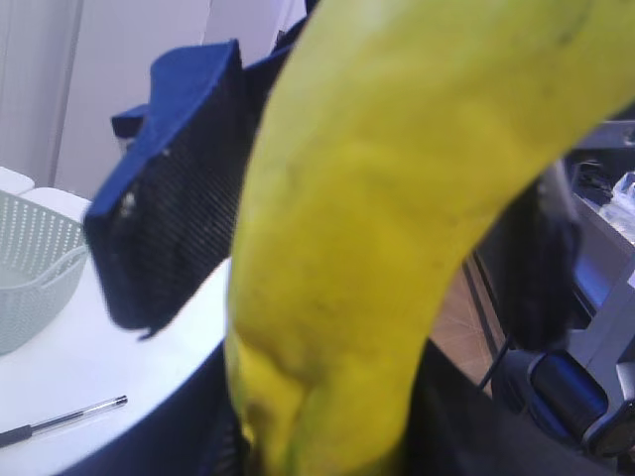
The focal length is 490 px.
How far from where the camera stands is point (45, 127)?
173.3 centimetres

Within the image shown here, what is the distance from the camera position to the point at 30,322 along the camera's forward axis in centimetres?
47.2

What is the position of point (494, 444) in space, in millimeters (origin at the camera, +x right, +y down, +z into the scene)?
(24, 30, 67)

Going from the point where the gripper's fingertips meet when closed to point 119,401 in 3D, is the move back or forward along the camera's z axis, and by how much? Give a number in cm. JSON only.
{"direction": "forward", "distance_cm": 34.4}

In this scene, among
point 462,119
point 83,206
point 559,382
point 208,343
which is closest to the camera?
point 462,119

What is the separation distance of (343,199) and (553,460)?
1.67 inches

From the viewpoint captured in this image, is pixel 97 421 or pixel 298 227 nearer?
pixel 298 227

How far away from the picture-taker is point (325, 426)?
0.07 m

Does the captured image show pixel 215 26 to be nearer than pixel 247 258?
No

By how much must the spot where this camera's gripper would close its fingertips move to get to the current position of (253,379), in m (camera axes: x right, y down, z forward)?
(-0.012, -0.009, -0.049)

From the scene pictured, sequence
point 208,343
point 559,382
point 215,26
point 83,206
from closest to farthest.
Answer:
point 559,382, point 208,343, point 83,206, point 215,26

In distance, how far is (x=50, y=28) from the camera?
154.1 centimetres

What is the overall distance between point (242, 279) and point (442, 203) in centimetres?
2.9

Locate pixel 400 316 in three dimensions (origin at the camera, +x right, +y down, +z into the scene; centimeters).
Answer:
(1.1, 1.3, 6.7)

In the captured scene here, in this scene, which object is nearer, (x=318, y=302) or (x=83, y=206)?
(x=318, y=302)

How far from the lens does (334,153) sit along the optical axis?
0.198ft

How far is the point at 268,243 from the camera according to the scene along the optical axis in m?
0.07

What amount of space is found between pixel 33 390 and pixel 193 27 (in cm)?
142.0

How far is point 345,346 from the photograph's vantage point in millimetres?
68

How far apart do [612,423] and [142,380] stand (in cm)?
42.5

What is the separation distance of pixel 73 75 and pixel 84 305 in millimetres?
1400

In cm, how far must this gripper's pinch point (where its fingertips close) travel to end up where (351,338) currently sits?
5.5

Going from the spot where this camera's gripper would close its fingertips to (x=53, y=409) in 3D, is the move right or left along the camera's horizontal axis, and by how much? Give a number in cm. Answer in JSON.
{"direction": "left", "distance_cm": 23.9}

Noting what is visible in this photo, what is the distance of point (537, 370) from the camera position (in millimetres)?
464

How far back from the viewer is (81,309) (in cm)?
56.0

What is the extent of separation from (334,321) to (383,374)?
12 mm

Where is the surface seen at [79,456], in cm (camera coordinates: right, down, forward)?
(-19.8, 19.5, 40.8)
